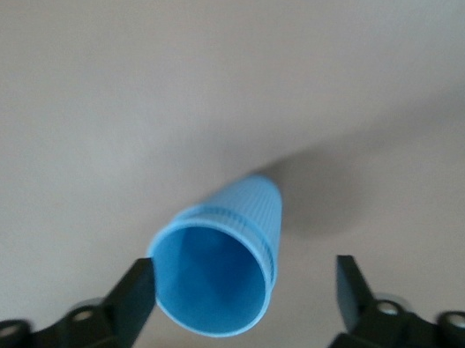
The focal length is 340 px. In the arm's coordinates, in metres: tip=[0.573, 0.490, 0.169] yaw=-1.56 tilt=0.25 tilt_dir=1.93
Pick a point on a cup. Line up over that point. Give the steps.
Cup: at (221, 269)
Spot straight below the gripper: (296, 169)
Gap right in the picture ≈ -0.047 m
Gap up in the picture ≈ -0.059 m
Picture right, in the arm's axes = (cos(yaw), sin(yaw)) = (cos(-1.56), sin(-1.56)) = (0.011, -1.000)
Picture up, in the arm's axes = (-sin(yaw), cos(yaw)) = (1.000, 0.011)
Move = gap right × picture right + gap up × picture up = -0.047 × (0.011, -1.000) + (-0.059) × (1.000, 0.011) = (-0.060, 0.046) m
Target = tip + move = (0.573, 0.490) + (-0.060, 0.046) = (0.513, 0.536) m
Length of the move = √((-0.060)² + 0.046²) = 0.076 m
Lined up already (within 0.02 m)? 0.076 ≥ 0.02, so no
